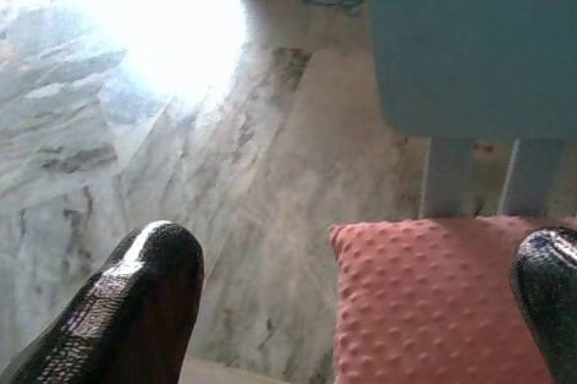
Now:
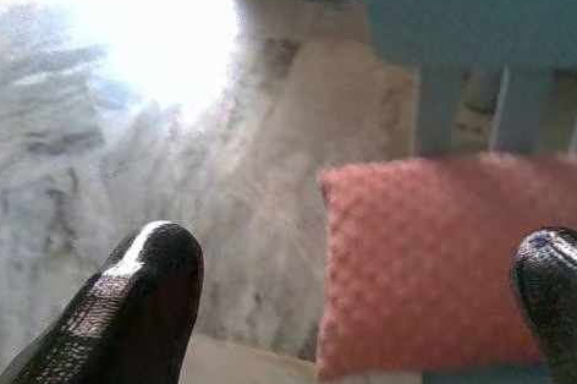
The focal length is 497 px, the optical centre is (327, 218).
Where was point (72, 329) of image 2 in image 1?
on the gripper
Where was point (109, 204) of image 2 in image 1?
[124, 226]
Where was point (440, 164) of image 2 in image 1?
[449, 226]
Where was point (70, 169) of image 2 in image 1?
[85, 188]
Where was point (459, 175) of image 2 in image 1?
[468, 242]
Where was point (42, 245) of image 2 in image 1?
[60, 268]
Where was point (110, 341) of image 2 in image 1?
on the gripper
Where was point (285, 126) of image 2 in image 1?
[296, 143]
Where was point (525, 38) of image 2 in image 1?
[536, 113]
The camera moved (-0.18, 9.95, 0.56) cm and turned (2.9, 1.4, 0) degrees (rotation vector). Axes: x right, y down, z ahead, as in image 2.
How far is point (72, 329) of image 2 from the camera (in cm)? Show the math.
In image 1: it moves with the camera, so can't triangulate
Depth: about 6.5 cm
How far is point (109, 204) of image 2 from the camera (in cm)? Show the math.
In image 1: (124, 226)
Lens distortion: small
With the camera's turn undone = (124, 226) rotated by (-2.9, -1.4, 0) degrees = (109, 251)
Parallax in y = 251 - 204 = 47 px
Pixels from centre = 251 - 218 = 33 px
Depth = (focal length * move down - pixels from centre * move ahead) / parallax = (497 * 9.95 - 33 * 0.56) / 47 = (4945.15 - 18.48) / 47 = 4926.67 / 47 = 104.8 cm
